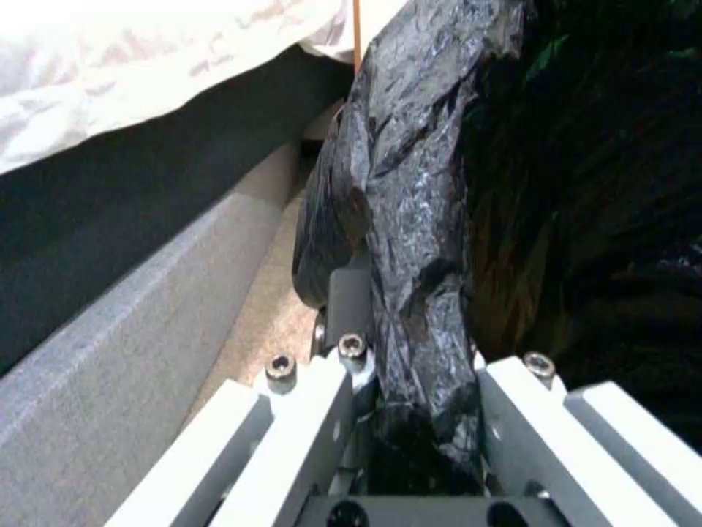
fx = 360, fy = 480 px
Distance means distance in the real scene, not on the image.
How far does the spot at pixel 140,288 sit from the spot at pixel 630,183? Approx. 0.421 metres.
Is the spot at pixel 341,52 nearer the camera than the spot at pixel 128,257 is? No.
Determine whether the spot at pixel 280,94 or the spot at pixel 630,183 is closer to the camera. The spot at pixel 630,183.
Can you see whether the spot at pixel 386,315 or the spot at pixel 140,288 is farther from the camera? The spot at pixel 140,288.
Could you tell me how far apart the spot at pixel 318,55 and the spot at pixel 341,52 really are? Approx. 0.055 metres.
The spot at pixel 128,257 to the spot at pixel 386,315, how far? Approx. 0.377 metres.
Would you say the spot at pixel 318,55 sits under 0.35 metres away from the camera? No.
